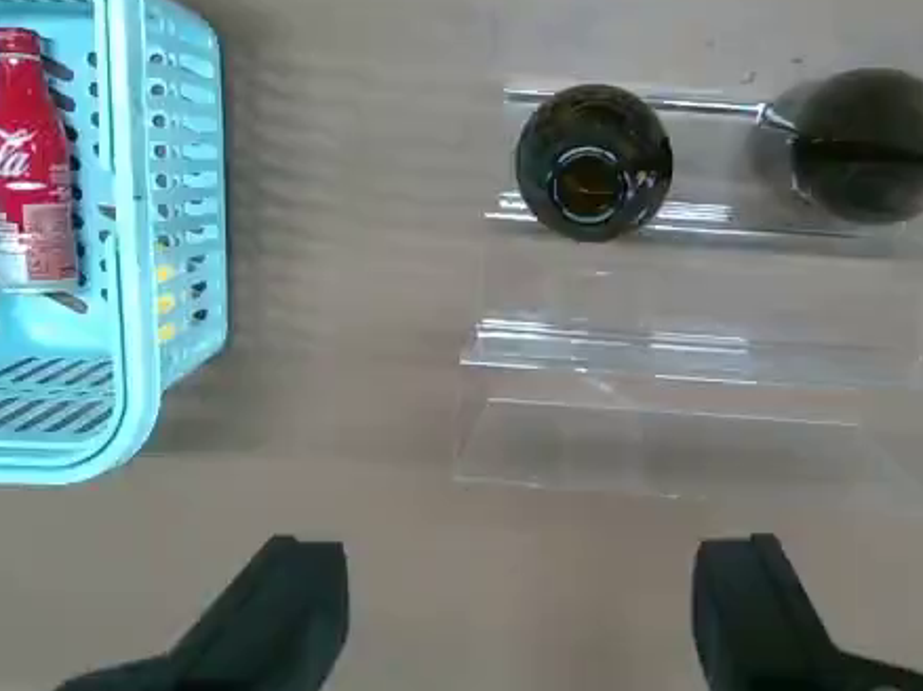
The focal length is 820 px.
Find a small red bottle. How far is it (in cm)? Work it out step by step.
Pixel: (26, 173)
Edges: (13, 28), (41, 290)
Size in the image = sqrt((41 - 13)**2 + (290 - 28)**2) = 263 px
Physical size ~ 18.2 cm
Depth = focal length * physical size / size in the image = 820 * 18.2 / 263 = 56.7 cm
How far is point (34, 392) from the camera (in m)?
0.547
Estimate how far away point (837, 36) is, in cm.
57.3
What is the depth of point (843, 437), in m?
0.621
